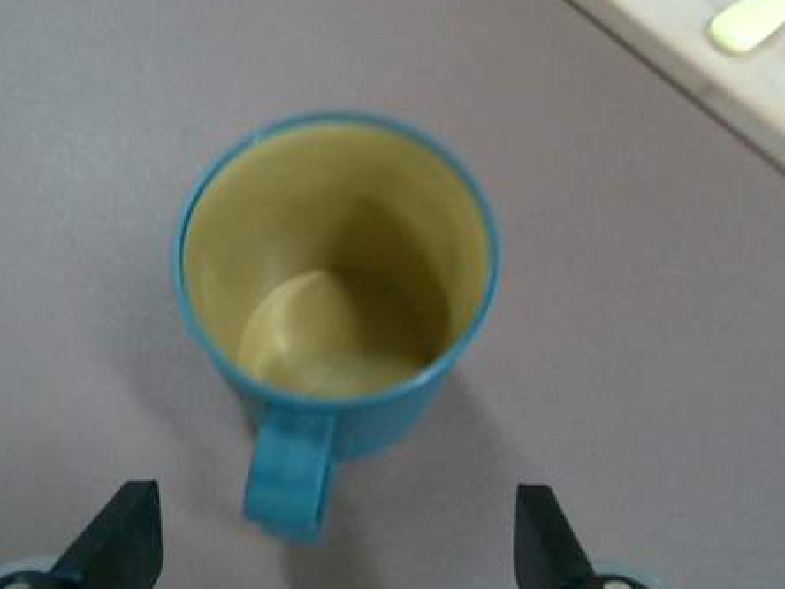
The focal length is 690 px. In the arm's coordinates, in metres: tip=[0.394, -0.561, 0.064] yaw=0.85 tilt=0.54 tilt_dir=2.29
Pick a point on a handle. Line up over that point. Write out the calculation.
Handle: pixel (294, 457)
Going straight down, the gripper lands at: (335, 550)
Gap right in the image ≈ -0.010 m
Gap up in the image ≈ 0.015 m
Image right, in the arm's axes = (cos(yaw), sin(yaw)) = (cos(0.85), sin(0.85)) = (0.660, 0.751)
Image up, in the arm's axes = (-sin(yaw), cos(yaw)) = (-0.751, 0.660)
Move = gap right × image right + gap up × image up = -0.010 × (0.660, 0.751) + 0.015 × (-0.751, 0.660) = (-0.018, 0.002) m
Goal = tip + move = (0.394, -0.561) + (-0.018, 0.002) = (0.376, -0.559) m
Length of the move = √((-0.018)² + 0.002²) = 0.018 m
Already lined up (within 0.02 m)? 0.018 < 0.02, so yes
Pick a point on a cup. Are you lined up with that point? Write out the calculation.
Cup: pixel (333, 250)
Going straight down, the gripper lands at: (335, 550)
Gap right in the image ≈ -0.002 m
Gap up in the image ≈ 0.102 m
Image right, in the arm's axes = (cos(yaw), sin(yaw)) = (cos(0.85), sin(0.85)) = (0.660, 0.751)
Image up, in the arm's axes = (-sin(yaw), cos(yaw)) = (-0.751, 0.660)
Move = gap right × image right + gap up × image up = -0.002 × (0.660, 0.751) + 0.102 × (-0.751, 0.660) = (-0.078, 0.066) m
Goal = tip + move = (0.394, -0.561) + (-0.078, 0.066) = (0.316, -0.495) m
Length of the move = √((-0.078)² + 0.066²) = 0.102 m
Lined up (within 0.02 m)? 0.102 ≥ 0.02, so no
